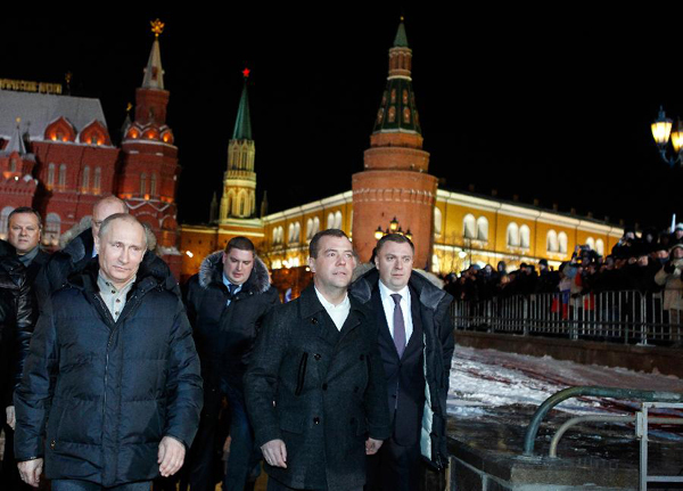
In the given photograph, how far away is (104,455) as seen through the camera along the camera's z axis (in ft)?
11.8

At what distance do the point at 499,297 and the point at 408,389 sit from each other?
13.2m

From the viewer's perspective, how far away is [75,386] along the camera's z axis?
3.71 meters

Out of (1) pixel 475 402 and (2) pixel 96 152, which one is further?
(2) pixel 96 152

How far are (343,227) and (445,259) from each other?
10178 mm

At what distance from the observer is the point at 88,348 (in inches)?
147

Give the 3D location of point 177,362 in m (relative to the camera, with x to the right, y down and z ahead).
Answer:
(-0.83, 0.59, 3.96)

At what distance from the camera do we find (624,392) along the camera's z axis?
444 cm

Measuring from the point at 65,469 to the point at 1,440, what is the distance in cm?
472

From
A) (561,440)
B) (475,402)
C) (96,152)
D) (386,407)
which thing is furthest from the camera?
(96,152)

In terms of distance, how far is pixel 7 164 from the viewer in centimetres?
5759

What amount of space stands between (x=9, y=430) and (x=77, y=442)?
2852 mm

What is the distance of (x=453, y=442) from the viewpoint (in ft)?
18.1

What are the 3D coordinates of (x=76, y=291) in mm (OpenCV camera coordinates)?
(-1291, 222, 3844)

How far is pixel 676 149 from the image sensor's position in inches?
525

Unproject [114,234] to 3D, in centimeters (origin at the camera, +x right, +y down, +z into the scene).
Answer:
(-112, -6, 388)

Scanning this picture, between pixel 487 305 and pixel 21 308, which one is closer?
pixel 21 308

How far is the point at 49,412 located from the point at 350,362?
1.55 metres

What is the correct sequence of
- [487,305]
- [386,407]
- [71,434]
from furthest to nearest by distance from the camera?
[487,305] > [386,407] > [71,434]

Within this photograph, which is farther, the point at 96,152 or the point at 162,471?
the point at 96,152

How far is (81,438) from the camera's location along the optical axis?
3.62 metres

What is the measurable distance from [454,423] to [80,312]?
3.53 m

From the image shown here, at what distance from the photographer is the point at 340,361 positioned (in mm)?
4297
